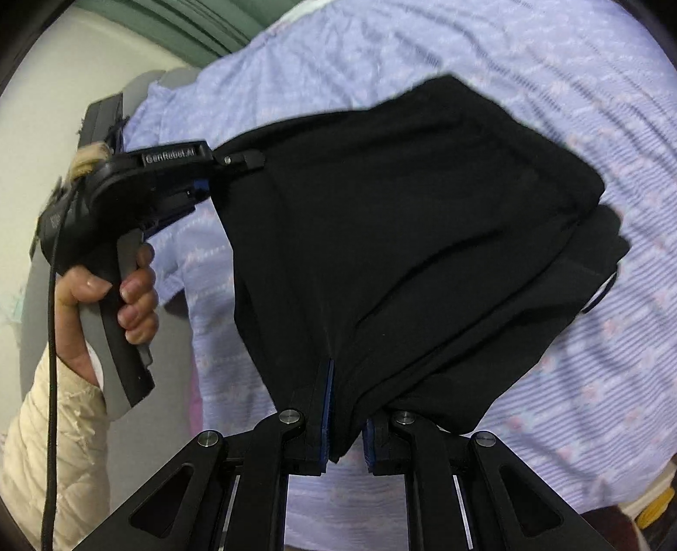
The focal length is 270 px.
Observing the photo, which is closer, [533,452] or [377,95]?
[533,452]

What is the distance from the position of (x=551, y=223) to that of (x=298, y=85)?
446 mm

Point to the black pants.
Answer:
[406,222]

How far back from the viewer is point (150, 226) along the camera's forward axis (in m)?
0.132

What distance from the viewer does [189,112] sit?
17.16 inches

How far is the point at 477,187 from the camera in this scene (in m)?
0.169

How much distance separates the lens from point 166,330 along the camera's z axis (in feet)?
1.386

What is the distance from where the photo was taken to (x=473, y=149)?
180mm

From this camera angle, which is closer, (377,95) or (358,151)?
(358,151)

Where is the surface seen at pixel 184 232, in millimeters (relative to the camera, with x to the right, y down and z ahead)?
(-216, -64, 327)

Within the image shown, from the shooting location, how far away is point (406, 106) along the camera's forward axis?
0.670 ft

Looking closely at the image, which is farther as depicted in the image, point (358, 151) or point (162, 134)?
point (162, 134)

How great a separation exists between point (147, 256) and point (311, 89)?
399 millimetres

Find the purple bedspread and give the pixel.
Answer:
(579, 105)

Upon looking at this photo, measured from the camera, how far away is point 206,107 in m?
0.413

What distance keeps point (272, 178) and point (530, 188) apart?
200mm

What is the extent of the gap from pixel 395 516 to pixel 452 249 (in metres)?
0.261

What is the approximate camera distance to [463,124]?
18.6 centimetres

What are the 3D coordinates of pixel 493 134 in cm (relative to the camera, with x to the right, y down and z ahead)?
(12.9, -12.1, 17.4)
